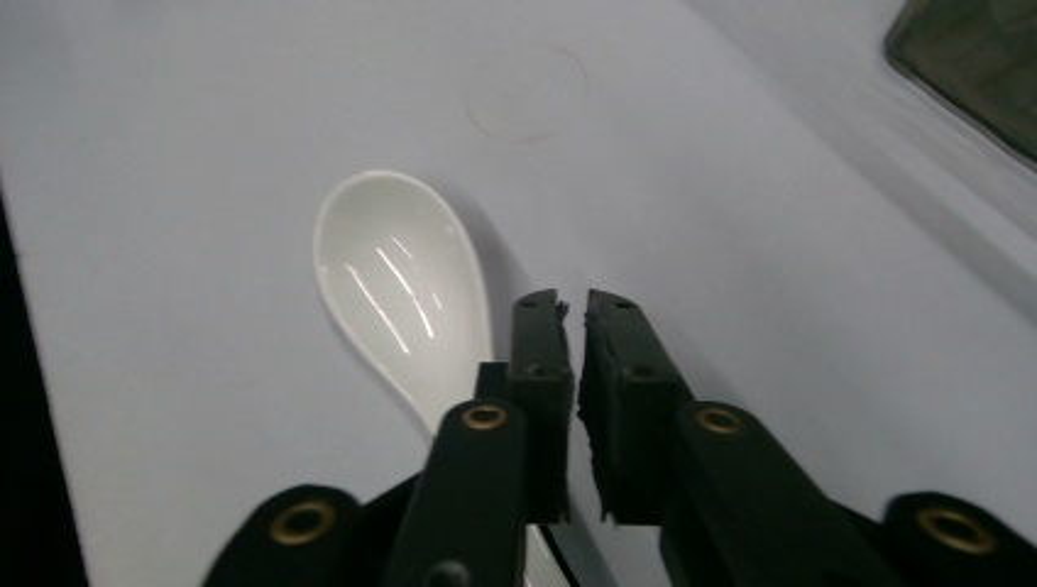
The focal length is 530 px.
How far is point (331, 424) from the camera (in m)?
0.136
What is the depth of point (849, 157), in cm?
14.0
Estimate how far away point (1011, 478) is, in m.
0.107
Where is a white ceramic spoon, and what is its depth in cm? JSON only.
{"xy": [394, 253], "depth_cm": 13.0}
